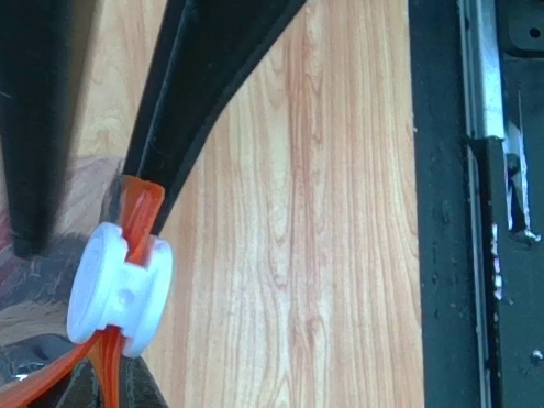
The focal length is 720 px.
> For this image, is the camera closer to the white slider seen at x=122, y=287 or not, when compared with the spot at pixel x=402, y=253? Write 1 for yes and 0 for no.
1
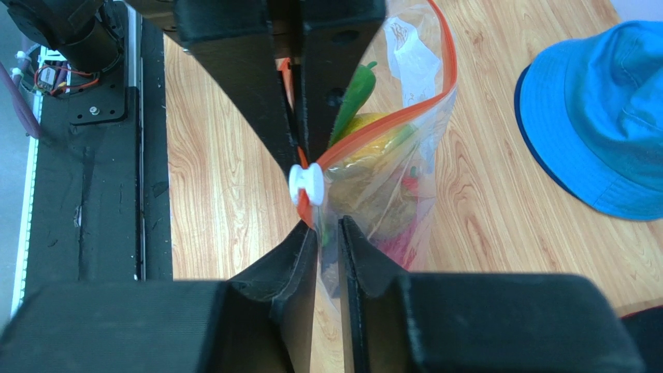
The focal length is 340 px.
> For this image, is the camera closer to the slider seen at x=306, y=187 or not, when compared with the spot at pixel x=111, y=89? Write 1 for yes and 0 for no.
1
